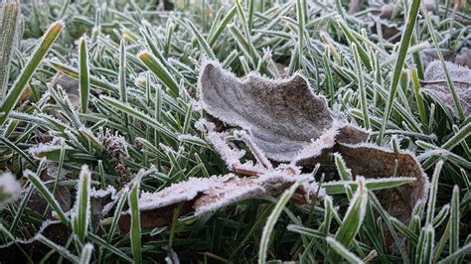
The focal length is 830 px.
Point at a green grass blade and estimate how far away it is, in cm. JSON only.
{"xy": [368, 184], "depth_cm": 24.1}
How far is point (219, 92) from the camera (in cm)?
28.0
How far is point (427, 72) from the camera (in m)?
0.310
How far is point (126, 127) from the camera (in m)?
0.298
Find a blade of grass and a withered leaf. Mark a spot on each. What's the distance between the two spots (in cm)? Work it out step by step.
Blade of grass: at (443, 63), depth ≈ 28.1 cm
Withered leaf: at (306, 132), depth ≈ 27.9 cm
Gap across the image ≈ 5.2 cm
Depth gap = 28.1 - 27.9 = 0.2 cm
Total distance = √(gap across the image² + depth gap²) = √(5.2² + 0.2²) = 5.2 cm
